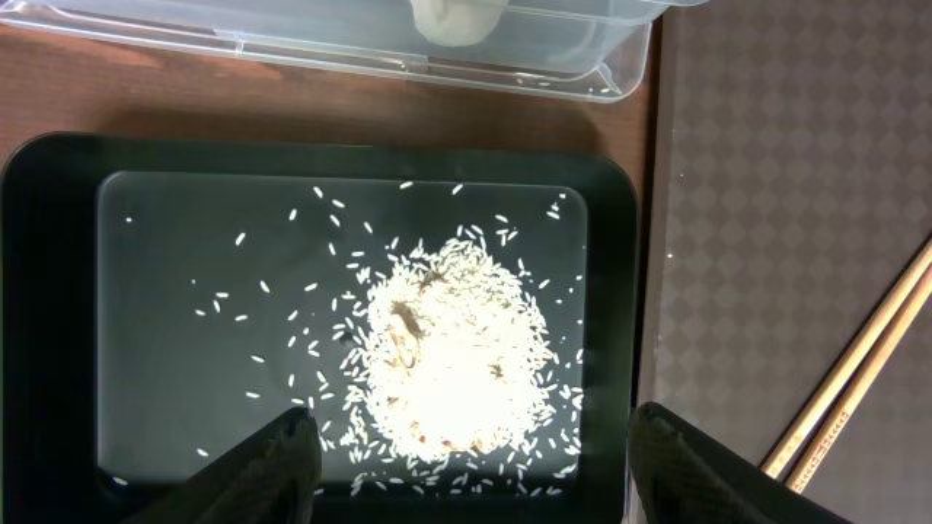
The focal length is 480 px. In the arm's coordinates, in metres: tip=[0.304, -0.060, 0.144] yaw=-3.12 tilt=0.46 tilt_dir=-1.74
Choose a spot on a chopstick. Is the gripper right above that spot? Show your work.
Chopstick: pixel (797, 434)
Spot straight below the gripper: (441, 326)
Offset right in the picture ≈ 0.197 m
Offset up in the picture ≈ -0.060 m
Picture right, in the arm's axes = (cos(yaw), sin(yaw)) = (cos(-3.12), sin(-3.12)) = (-1.000, -0.022)
Picture up, in the arm's axes = (-sin(yaw), cos(yaw)) = (0.022, -1.000)
Move = offset right · picture right + offset up · picture up = 0.197 · (-1.000, -0.022) + (-0.060) · (0.022, -1.000) = (-0.198, 0.056) m
New position = tip + move = (0.304, -0.060) + (-0.198, 0.056) = (0.106, -0.004) m
Length of the move = √((-0.198)² + 0.056²) = 0.206 m
Lined up (within 0.02 m)? 0.206 ≥ 0.02, so no
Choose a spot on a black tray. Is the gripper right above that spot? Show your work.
Black tray: pixel (60, 422)
Spot straight below the gripper: (441, 326)
Offset right in the picture ≈ -0.177 m
Offset up in the picture ≈ -0.042 m
Picture right, in the arm's axes = (cos(yaw), sin(yaw)) = (cos(-3.12), sin(-3.12)) = (-1.000, -0.022)
Picture up, in the arm's axes = (-sin(yaw), cos(yaw)) = (0.022, -1.000)
Move = offset right · picture right + offset up · picture up = -0.177 · (-1.000, -0.022) + (-0.042) · (0.022, -1.000) = (0.176, 0.046) m
New position = tip + move = (0.304, -0.060) + (0.176, 0.046) = (0.480, -0.014) m
Length of the move = √(0.176² + 0.046²) = 0.182 m
Lined up (within 0.02 m)? 0.182 ≥ 0.02, so no
